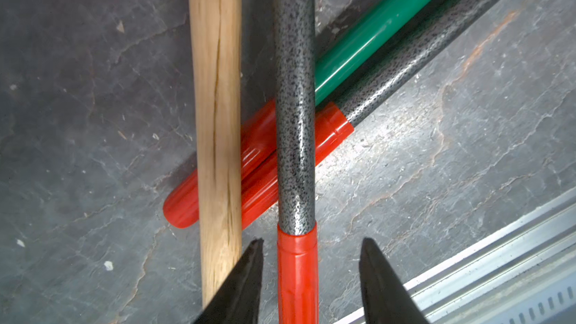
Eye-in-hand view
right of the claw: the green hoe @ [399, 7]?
Yes.
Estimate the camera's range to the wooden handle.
11.9 centimeters.
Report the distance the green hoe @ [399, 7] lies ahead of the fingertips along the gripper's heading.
9.2 centimeters.
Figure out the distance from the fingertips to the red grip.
5.4 centimeters.
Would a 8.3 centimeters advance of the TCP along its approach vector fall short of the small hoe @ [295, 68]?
No.
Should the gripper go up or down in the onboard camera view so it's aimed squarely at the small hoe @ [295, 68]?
Up.
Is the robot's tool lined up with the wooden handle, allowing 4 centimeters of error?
No.
